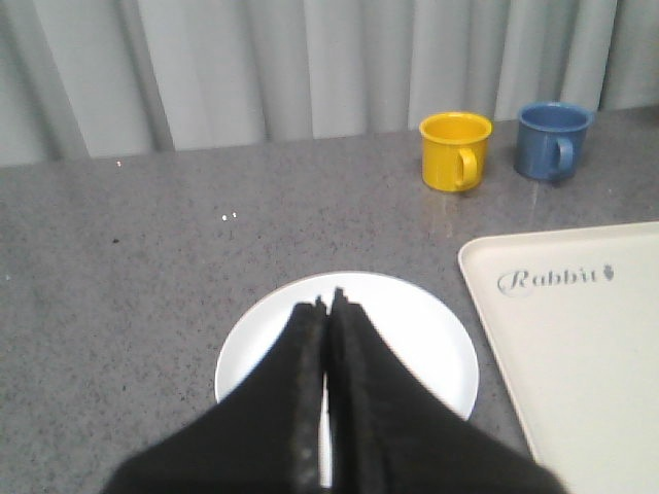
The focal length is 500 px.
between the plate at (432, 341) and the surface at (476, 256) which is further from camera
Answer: The surface at (476, 256)
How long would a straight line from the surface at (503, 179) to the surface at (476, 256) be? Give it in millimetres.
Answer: 151 millimetres
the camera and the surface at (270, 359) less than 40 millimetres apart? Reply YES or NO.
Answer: NO
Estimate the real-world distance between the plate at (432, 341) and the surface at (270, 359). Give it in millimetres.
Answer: 320 millimetres
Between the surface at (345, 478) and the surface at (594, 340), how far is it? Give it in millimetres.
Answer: 358 millimetres
